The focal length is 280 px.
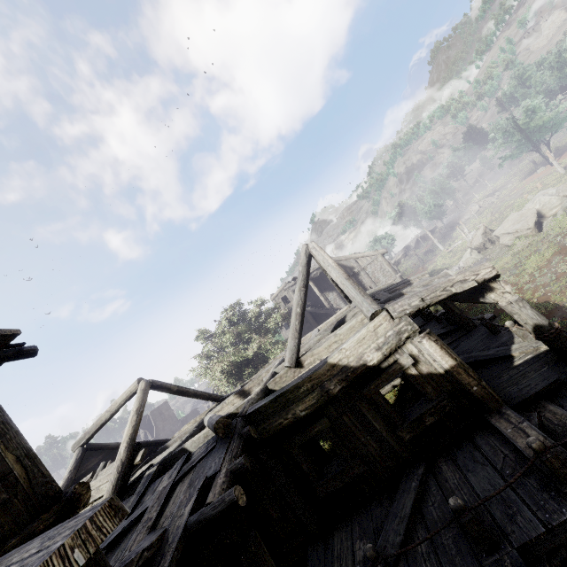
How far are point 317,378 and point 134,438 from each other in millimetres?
7439

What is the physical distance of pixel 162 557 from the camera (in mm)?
4383

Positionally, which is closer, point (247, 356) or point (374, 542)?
point (374, 542)

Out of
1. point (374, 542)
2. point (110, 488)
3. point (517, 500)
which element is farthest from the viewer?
point (110, 488)

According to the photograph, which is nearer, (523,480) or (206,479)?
(523,480)

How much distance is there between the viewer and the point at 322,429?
22.0 ft

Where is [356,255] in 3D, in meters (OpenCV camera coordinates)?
(7.78, -2.97, 30.19)

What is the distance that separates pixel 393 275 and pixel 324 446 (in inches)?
751

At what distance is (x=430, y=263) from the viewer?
46438 mm

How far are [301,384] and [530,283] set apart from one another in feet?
43.5

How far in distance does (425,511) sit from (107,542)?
648 cm

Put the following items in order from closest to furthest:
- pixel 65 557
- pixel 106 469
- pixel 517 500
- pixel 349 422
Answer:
pixel 65 557 → pixel 517 500 → pixel 349 422 → pixel 106 469

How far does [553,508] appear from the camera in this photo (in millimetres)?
4012

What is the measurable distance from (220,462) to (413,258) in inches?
2721

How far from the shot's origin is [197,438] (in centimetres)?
988

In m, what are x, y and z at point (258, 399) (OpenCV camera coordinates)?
(-0.76, 3.47, 8.50)

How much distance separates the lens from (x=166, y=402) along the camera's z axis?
171 feet

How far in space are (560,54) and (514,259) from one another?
72706mm

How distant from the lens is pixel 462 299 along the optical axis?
760 cm

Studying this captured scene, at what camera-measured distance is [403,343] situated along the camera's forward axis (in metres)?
6.46

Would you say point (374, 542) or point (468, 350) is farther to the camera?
point (468, 350)

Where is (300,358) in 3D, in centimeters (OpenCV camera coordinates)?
(57, 248, 938)

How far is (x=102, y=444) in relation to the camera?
45.3 ft
